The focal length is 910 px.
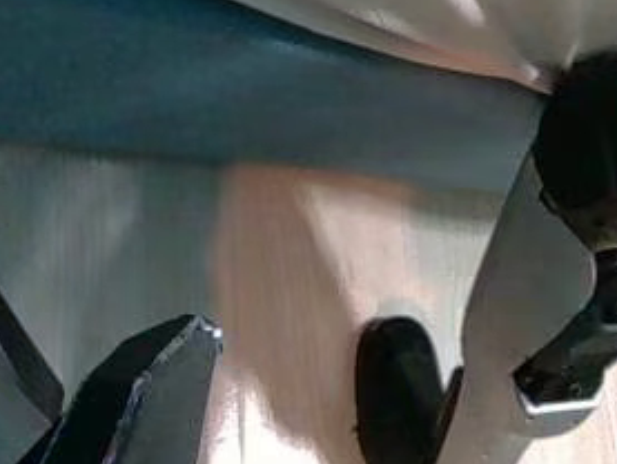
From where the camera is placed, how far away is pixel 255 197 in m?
0.65

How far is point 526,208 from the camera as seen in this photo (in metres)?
0.42

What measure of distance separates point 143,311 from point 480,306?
0.22 m

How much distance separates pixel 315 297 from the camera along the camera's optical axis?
642 millimetres

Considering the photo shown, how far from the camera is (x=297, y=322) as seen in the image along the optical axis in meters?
0.63

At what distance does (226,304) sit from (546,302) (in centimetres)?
25.8

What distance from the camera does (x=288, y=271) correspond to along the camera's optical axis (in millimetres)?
641

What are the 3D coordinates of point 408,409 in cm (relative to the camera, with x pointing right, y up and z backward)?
(6.8, -11.8, -61.6)

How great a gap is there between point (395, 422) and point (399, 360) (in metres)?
0.04

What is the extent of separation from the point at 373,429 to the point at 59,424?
0.55m

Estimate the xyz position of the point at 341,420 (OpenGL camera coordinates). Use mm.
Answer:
(24, -126, -625)

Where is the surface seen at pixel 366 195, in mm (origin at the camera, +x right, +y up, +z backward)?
(44, 28, -682)

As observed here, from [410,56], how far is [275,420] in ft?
1.04

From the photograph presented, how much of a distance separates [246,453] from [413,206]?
223 mm

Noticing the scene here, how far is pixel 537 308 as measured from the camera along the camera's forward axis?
426mm

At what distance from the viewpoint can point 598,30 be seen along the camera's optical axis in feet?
1.11

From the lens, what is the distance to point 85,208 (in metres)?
0.59

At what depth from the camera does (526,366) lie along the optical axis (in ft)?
1.52
